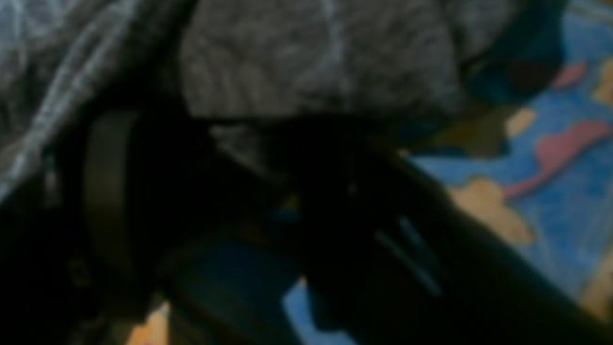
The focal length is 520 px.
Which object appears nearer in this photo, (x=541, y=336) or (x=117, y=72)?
(x=541, y=336)

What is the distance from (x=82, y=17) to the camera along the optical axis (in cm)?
10.6

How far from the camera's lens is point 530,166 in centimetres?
11.2

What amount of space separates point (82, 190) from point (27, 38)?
0.156 ft

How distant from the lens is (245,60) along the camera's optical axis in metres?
0.10

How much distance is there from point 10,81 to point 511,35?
11.0 cm

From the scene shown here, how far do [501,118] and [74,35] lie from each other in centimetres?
9.2

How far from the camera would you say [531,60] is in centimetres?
11.7

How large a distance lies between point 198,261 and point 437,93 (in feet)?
0.19

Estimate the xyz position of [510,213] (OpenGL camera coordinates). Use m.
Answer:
(0.039, -0.008, -0.110)

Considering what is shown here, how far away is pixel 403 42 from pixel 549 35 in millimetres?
39

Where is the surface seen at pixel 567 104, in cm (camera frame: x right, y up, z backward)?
(5.1, 1.3, -11.3)

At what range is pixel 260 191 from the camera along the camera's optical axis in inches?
3.98

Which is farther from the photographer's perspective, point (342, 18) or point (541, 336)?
point (342, 18)

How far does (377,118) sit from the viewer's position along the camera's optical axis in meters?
0.10

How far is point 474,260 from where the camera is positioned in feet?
0.24

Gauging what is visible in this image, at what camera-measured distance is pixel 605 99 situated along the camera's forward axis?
0.11 metres

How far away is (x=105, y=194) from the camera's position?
0.08 metres

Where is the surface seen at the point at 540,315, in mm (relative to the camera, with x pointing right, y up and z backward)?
(27, -17, -66)

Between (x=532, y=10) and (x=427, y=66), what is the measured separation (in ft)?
0.12

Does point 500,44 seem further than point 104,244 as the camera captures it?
Yes
